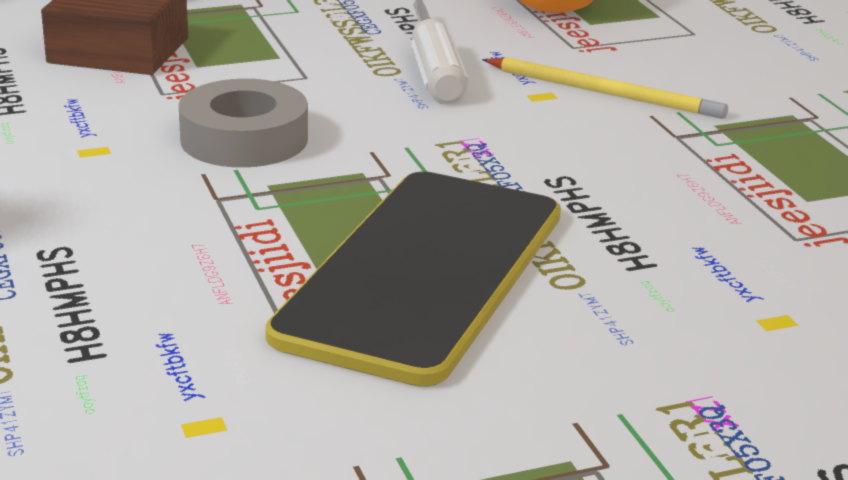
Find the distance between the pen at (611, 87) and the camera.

80.9 cm

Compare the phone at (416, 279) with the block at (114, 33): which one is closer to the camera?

the phone

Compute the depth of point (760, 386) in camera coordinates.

57.8 cm

